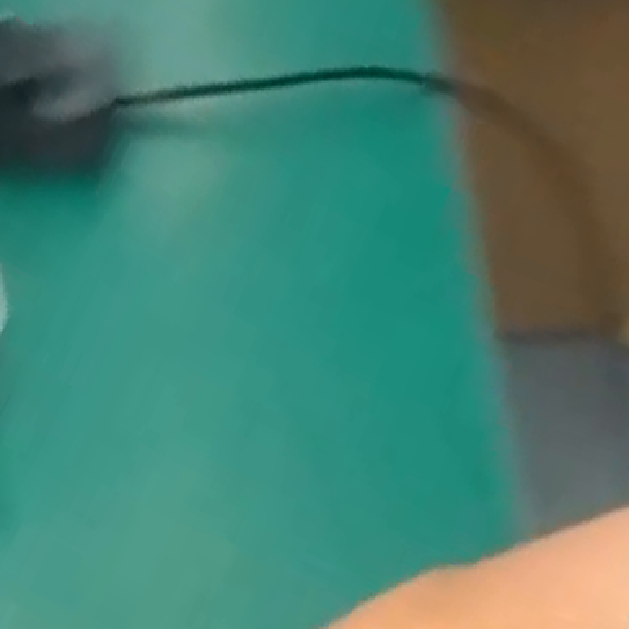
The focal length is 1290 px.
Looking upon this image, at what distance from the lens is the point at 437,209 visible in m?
0.614

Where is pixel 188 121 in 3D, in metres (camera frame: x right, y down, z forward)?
(-0.056, -0.086, 0.591)

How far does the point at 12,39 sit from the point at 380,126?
167 mm

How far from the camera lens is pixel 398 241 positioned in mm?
610

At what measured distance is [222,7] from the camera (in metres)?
1.258

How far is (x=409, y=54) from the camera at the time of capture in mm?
1240

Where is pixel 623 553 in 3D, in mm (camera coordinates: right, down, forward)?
(79, 62, 324)

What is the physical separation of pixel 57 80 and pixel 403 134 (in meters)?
0.159

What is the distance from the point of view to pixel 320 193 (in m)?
0.603

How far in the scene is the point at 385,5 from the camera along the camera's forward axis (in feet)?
3.822

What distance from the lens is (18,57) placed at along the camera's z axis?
578 millimetres

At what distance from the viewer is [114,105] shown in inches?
23.24

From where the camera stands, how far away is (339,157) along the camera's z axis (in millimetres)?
604

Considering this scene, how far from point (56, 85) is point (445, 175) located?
0.595ft

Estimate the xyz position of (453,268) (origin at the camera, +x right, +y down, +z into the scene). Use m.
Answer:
(0.067, -0.022, 0.610)

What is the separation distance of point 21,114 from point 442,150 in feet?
0.634
